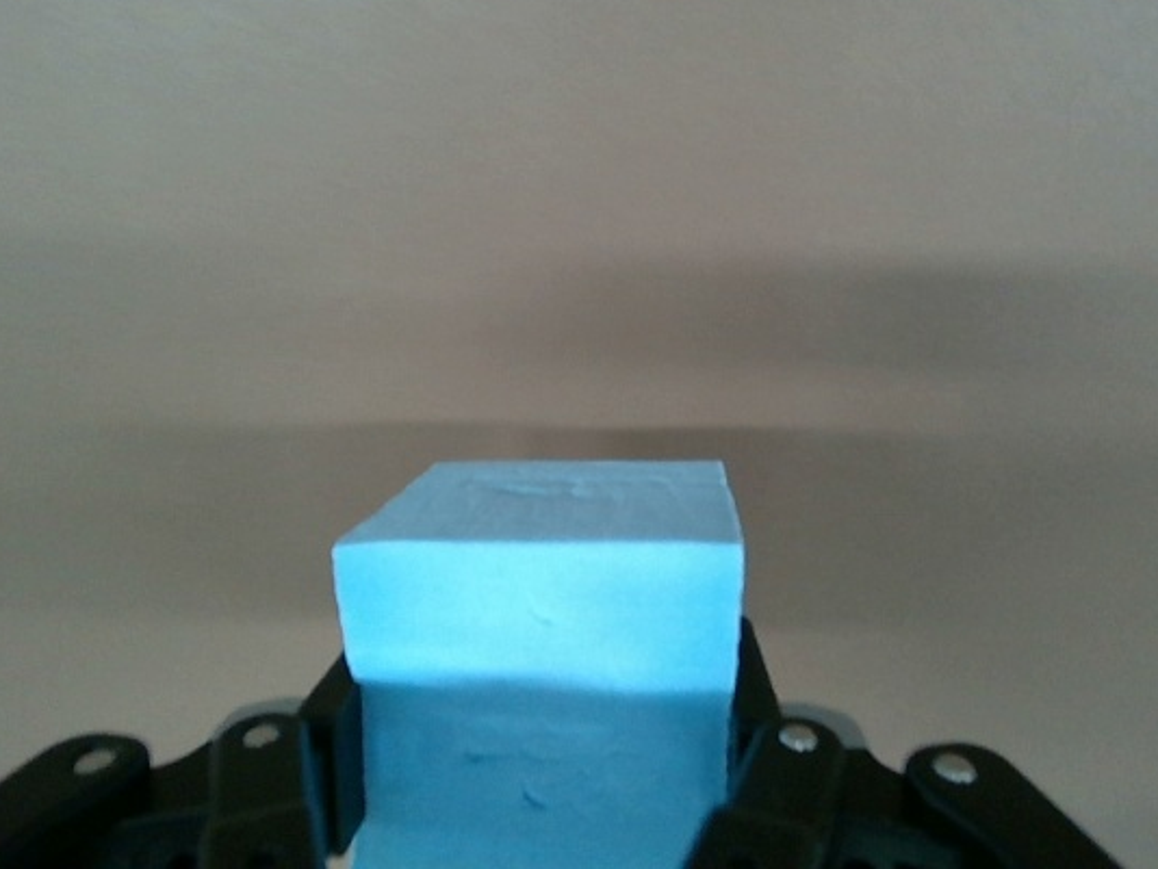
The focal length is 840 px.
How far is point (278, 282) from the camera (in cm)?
22.7
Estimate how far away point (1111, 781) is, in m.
0.273
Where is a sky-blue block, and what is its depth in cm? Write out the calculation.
Location: (538, 610)
Edges: (352, 665), (736, 665)
Apparent span = 736 - 352 = 384 px
True span ~ 5.6 cm
Distance from the camera = focal length * true span / apparent span = 840 * 5.6 / 384 = 12.2 cm
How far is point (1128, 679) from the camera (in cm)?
26.4
